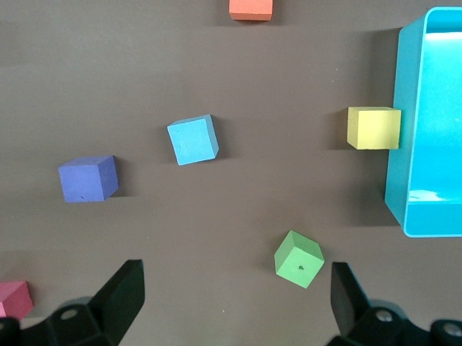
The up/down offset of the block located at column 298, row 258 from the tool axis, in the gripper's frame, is 15.8 centimetres down.
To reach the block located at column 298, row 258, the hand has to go right.
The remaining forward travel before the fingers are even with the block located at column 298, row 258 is 35.0 centimetres.
